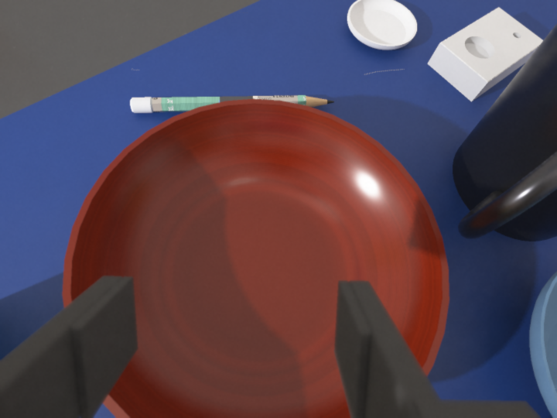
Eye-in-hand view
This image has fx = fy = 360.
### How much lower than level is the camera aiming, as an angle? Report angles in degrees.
About 65°.

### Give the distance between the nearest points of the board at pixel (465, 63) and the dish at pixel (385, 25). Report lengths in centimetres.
About 1.9 centimetres.

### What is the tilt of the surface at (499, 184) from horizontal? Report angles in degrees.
About 86°.

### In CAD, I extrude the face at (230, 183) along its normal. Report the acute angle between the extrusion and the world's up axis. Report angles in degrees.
About 28°.

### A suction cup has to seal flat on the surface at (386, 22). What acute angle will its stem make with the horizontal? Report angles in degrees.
About 90°.

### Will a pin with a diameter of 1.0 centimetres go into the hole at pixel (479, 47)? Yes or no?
Yes.

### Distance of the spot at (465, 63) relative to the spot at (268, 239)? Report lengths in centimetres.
About 17.8 centimetres.

